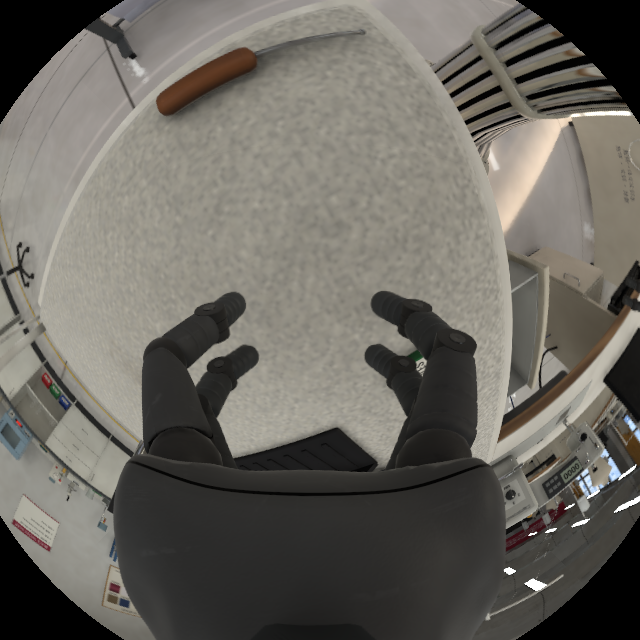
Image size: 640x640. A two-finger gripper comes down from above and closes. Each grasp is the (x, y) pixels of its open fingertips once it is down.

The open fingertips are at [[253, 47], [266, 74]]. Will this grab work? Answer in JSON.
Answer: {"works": true}

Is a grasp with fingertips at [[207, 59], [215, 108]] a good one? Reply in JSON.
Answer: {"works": true}

